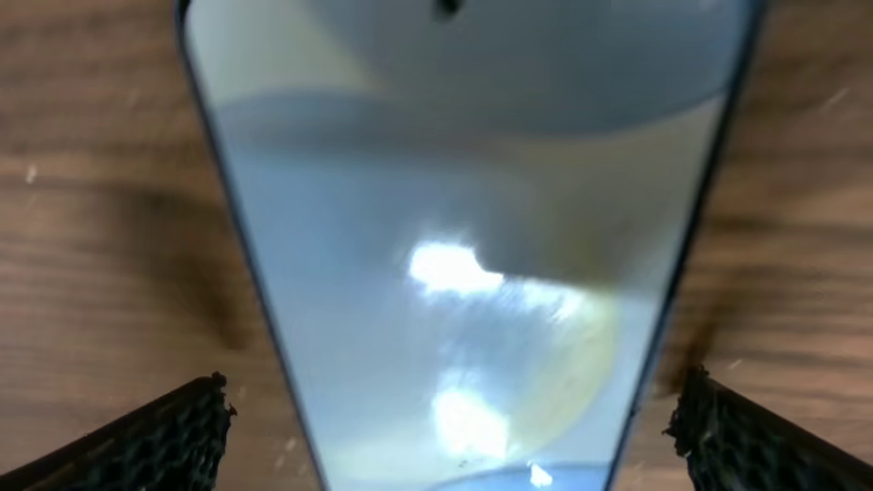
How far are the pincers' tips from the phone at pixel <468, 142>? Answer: 5.8 cm
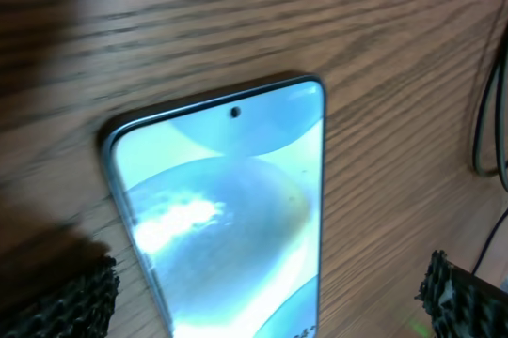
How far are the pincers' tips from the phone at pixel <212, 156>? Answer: 4.0 cm
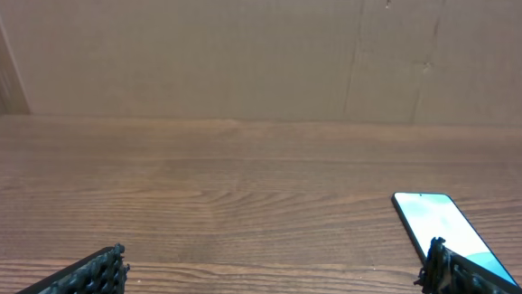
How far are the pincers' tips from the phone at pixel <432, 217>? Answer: 33.2 cm
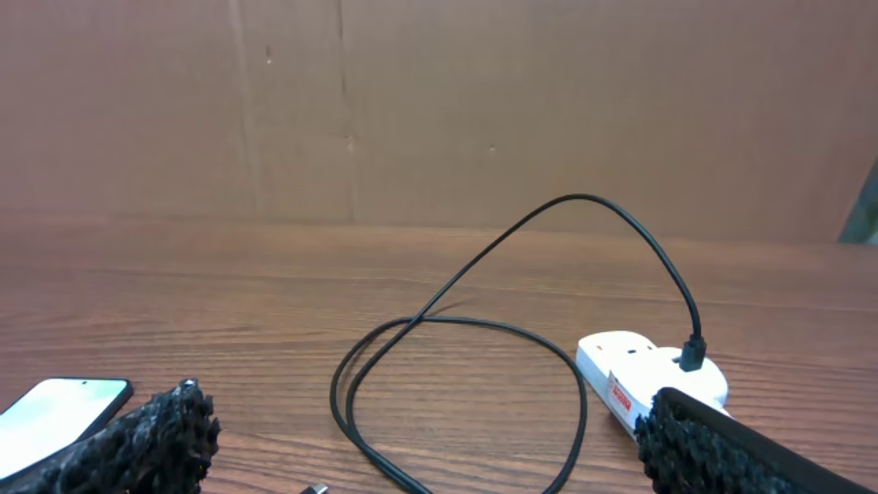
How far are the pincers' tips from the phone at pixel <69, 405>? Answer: 36.3 cm
